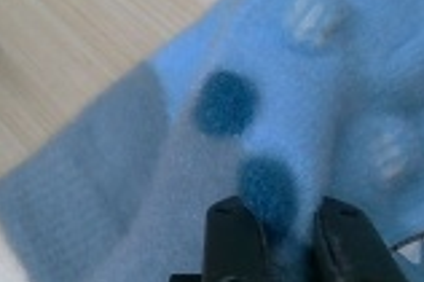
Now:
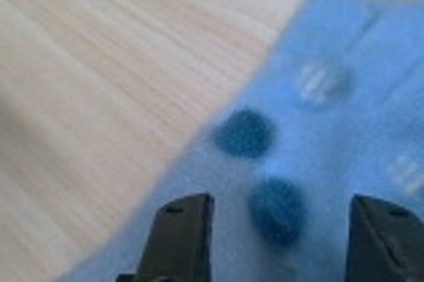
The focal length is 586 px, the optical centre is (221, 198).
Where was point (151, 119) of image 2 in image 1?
[84, 44]
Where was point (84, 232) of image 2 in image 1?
[23, 129]
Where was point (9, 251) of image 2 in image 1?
out of view
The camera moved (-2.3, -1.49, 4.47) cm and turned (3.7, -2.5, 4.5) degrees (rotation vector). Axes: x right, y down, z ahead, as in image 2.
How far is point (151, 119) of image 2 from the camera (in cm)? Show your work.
In image 1: (84, 44)
Lens distortion: small
With the camera's turn undone = (84, 44) rotated by (-3.7, 2.5, -4.5) degrees = (103, 95)
Disparity in x = 103 - 151 = -48 px
Pixels from centre = 103 - 221 = -118 px
Depth = (focal length × move right - pixels from centre × move ahead) / disparity = (586 × (-2.3) - (-118) × 4.47) / (-48) = (-1347.8 - (-527.46)) / (-48) = -820.34 / (-48) = 17.1 cm
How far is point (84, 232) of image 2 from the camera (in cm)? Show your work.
In image 1: (23, 129)
Lens distortion: small
With the camera's turn undone = (23, 129) rotated by (-3.7, 2.5, -4.5) degrees = (49, 182)
Disparity in y = 182 - 232 = -50 px
Pixels from centre = 182 - 198 = -16 px
Depth = (focal length × move down - pixels from centre × move ahead) / disparity = (586 × (-1.49) - (-16) × 4.47) / (-50) = (-873.14 - (-71.52)) / (-50) = -801.62 / (-50) = 16.0 cm
